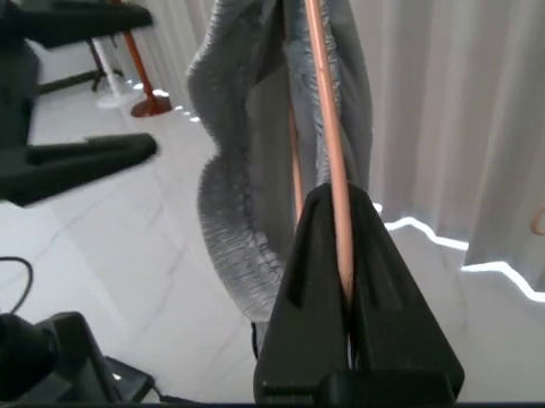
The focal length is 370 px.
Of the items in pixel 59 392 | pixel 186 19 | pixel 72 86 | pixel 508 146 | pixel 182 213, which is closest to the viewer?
pixel 59 392

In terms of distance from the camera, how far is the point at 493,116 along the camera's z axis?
1085 millimetres

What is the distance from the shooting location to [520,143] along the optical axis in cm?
104.5

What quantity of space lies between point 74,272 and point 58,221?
1.488ft

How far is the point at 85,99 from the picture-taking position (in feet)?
10.957

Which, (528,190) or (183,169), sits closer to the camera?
(528,190)

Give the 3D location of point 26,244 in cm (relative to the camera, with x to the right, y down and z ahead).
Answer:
(-119.0, 19.6, 186.1)

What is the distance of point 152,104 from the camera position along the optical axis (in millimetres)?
2930

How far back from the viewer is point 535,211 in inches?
43.59

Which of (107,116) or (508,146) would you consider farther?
(107,116)

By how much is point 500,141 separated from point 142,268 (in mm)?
1440

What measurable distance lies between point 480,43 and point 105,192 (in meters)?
1.935

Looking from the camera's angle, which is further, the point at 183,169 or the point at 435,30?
the point at 183,169

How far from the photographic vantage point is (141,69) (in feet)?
9.800

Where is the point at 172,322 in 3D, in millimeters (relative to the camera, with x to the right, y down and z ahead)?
(-363, 431, 1359)

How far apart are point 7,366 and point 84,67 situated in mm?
3741

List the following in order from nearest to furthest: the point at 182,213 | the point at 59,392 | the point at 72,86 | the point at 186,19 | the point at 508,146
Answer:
the point at 59,392 → the point at 508,146 → the point at 182,213 → the point at 186,19 → the point at 72,86

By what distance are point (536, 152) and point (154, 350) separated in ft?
4.535

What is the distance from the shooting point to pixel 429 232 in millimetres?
1526

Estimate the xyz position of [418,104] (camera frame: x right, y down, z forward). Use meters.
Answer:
(0.536, -0.366, 1.309)

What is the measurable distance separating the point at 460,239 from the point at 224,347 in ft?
3.277

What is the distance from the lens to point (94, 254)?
67.63 inches

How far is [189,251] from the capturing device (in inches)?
64.29
